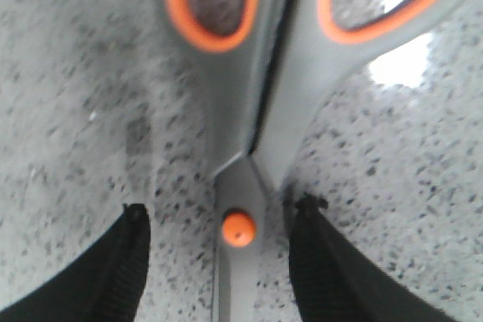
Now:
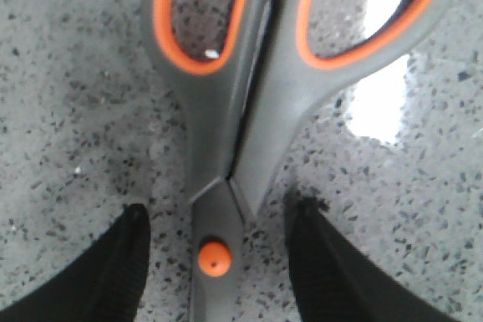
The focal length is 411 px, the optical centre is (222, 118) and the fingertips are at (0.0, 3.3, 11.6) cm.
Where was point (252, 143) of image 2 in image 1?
[274, 119]
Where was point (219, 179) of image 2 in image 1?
[241, 154]
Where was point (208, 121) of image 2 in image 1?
[228, 96]
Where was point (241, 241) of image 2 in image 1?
[264, 214]
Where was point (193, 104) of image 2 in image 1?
[210, 81]
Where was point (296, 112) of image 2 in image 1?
[318, 88]
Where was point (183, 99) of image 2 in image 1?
[200, 73]
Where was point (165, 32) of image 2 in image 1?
[180, 4]
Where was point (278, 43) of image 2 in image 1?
[299, 16]
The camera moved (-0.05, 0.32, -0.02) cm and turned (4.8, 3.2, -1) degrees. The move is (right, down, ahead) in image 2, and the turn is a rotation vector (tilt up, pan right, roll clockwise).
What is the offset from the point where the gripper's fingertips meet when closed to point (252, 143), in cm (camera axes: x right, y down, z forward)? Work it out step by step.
Same point in image 1: (274, 119)
Lens distortion: small
Without the rotation = (274, 119) rotated by (-4.8, -3.2, 1) degrees = (251, 154)
Parallax in y = 154 − 143 = 11 px
Pixels from centre = 154 − 118 = 36 px
Depth = (focal length × move down − pixels from centre × move ahead) ÷ parallax = (411 × 0.32 − 36 × (-0.02)) ÷ 11 = (131.52 − (-0.72)) ÷ 11 = 132.24 ÷ 11 = 12.0 cm
Right of the camera = (x − centre x) × depth ÷ focal length = (252 − 222) × 12.0 ÷ 411 = 0.9 cm
Down from the camera = (y − centre y) × depth ÷ focal length = (143 − 118) × 12.0 ÷ 411 = 0.7 cm
From the fingertips = (right, down, depth) − fingertips = (0.9, 0.7, 12.0) − (0.0, 3.3, 11.6) = (0.9, -2.6, 0.4) cm
Between the fingers? no
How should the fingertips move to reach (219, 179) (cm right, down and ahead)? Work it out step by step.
Same point in image 1: (241, 154)
Lens distortion: small, but the parallax is too slight for a reliable depth
Depth ≈ 12.1 cm
Right of the camera = (x − centre x) × depth ÷ focal length = (219 − 222) × 12.1 ÷ 411 = -0.1 cm
Down from the camera = (y − centre y) × depth ÷ focal length = (179 − 118) × 12.1 ÷ 411 = 1.8 cm
From the fingertips = (right, down, depth) − fingertips = (-0.1, 1.8, 12.1) − (0.0, 3.3, 11.6) = (-0.1, -1.5, 0.5) cm
Between the fingers? maybe
